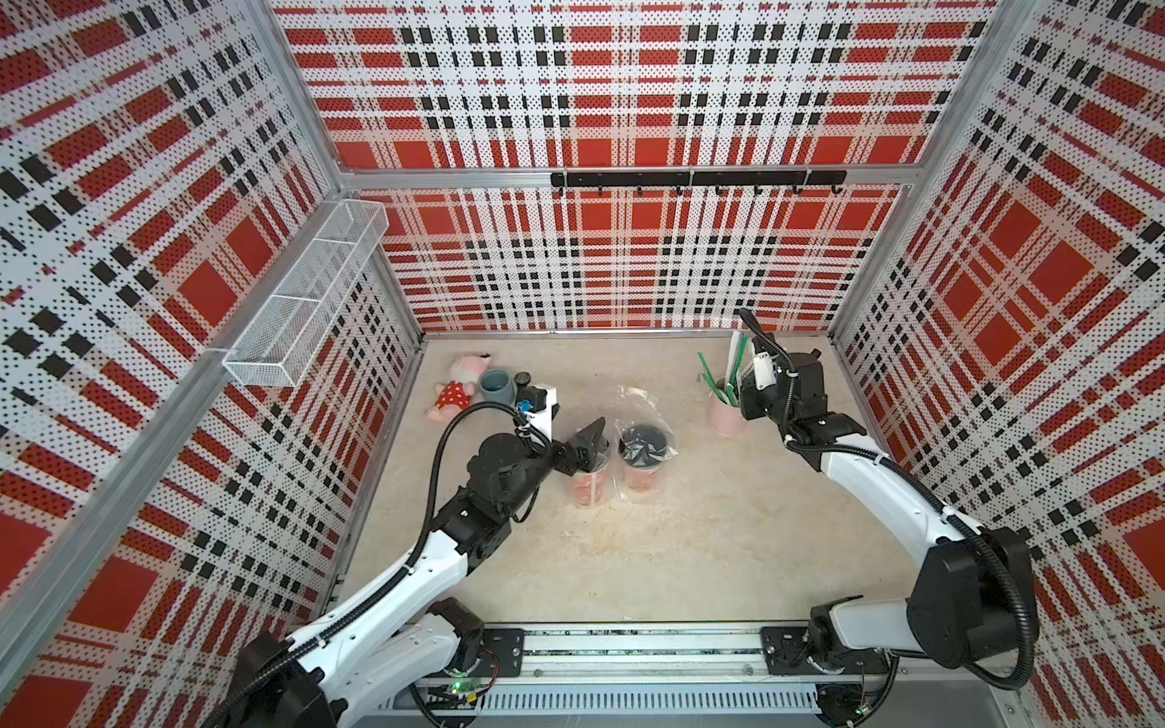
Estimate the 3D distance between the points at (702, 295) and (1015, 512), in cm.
77.5
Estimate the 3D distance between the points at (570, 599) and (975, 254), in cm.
96.8
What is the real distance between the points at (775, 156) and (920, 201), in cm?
32.8
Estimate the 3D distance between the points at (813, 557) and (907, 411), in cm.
40.9
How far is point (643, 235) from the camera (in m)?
1.055
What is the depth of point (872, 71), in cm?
78.6
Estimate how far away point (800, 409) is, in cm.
65.1
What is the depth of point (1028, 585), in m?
0.425
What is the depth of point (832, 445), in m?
0.580
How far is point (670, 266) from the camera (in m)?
1.130
